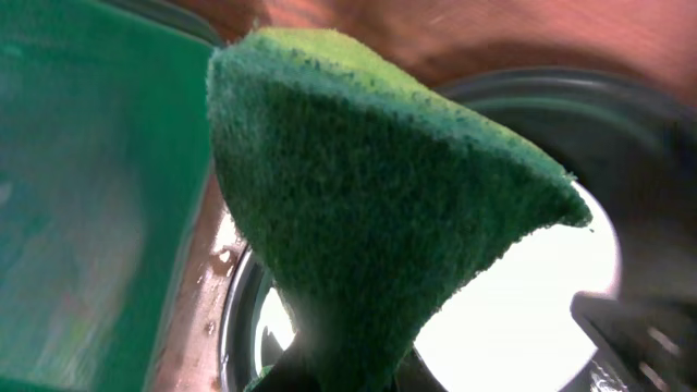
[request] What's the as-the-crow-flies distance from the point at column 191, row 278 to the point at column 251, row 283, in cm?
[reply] 3.6cm.
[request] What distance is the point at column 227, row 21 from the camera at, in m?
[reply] 0.178m.
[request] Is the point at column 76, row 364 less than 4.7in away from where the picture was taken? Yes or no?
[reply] No.
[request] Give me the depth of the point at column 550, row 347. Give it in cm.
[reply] 24.7cm.
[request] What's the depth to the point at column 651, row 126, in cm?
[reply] 21.2cm.
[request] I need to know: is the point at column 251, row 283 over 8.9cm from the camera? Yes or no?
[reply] Yes.
